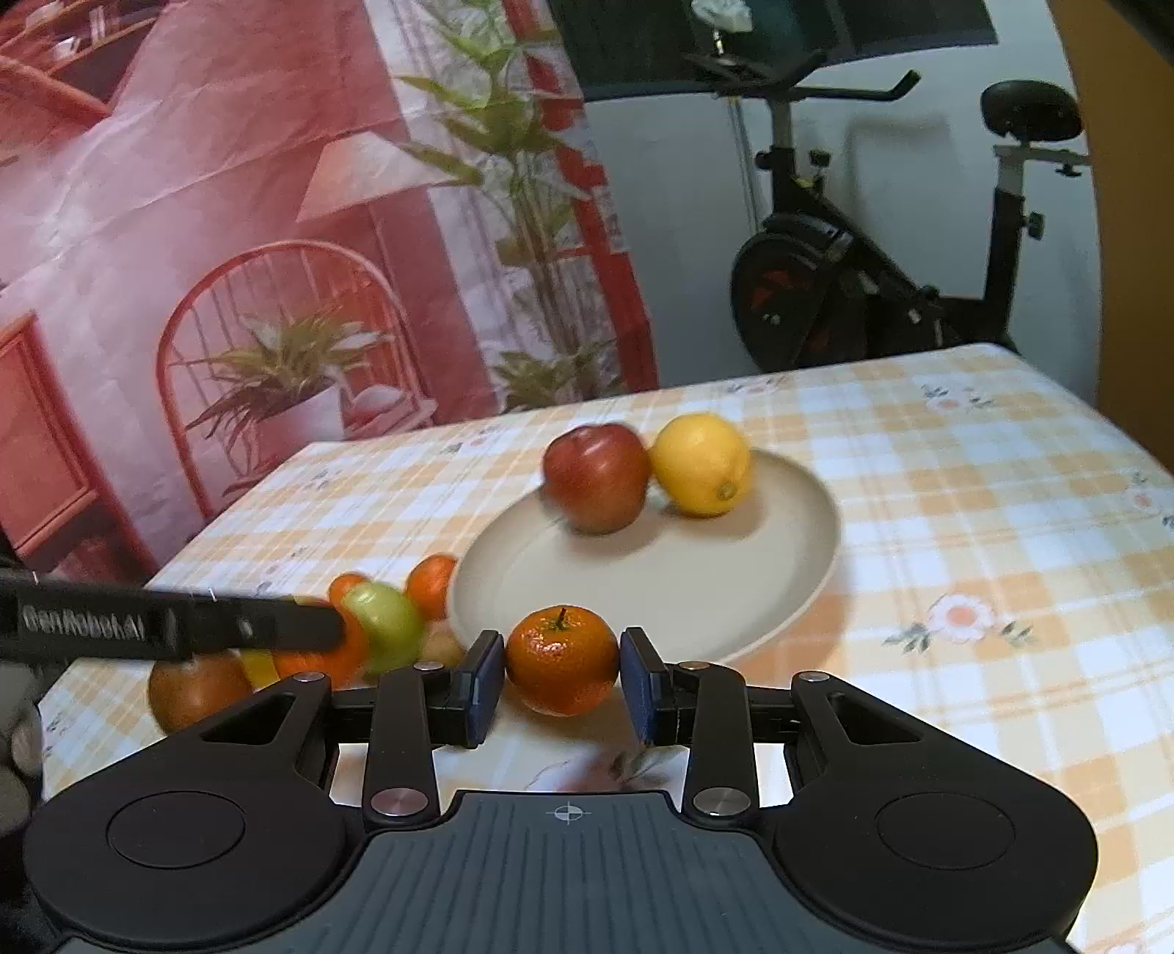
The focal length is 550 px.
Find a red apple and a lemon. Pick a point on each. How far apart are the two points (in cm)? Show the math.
Red apple: pixel (596, 468), depth ≈ 28.2 cm
Lemon: pixel (703, 465), depth ≈ 27.0 cm
Gap across the image ≈ 5.3 cm
Depth gap = 28.2 - 27.0 = 1.2 cm
Straight-line distance = sqrt(gap across the image^2 + depth gap^2) = sqrt(5.3^2 + 1.2^2) = 5.4 cm
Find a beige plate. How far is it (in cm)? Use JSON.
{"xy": [711, 588], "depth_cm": 24.9}
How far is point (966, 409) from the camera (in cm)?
31.6
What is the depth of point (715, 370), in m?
1.565
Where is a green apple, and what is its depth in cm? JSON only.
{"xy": [393, 624], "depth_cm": 25.3}
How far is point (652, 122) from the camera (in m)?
1.227
